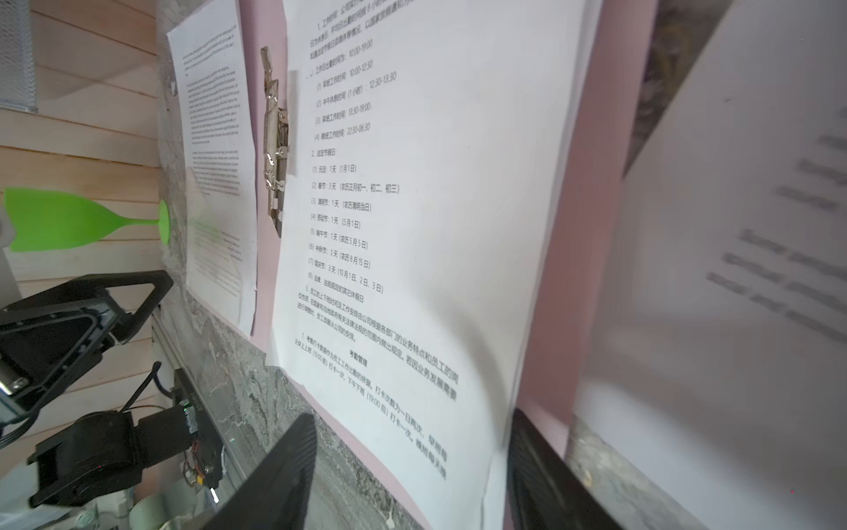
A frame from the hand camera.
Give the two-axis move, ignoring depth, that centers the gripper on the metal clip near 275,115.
Aiming the tool tip at the metal clip near 275,115 without moving forward requires 9.2 centimetres to the left and 7.9 centimetres up.
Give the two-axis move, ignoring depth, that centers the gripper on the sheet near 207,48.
Aiming the tool tip at the sheet near 207,48 without moving forward requires 20.3 centimetres to the left and 13.4 centimetres up.
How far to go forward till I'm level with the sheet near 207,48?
The approach depth from the fingertips to the sheet near 207,48 is about 31.7 centimetres.
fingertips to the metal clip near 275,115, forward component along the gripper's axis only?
Moving straight along its axis, the tool tip reaches the level of the metal clip near 275,115 after 18.3 centimetres.
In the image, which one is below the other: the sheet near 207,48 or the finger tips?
In the image, the finger tips are below the sheet near 207,48.
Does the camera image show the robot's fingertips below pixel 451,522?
No.
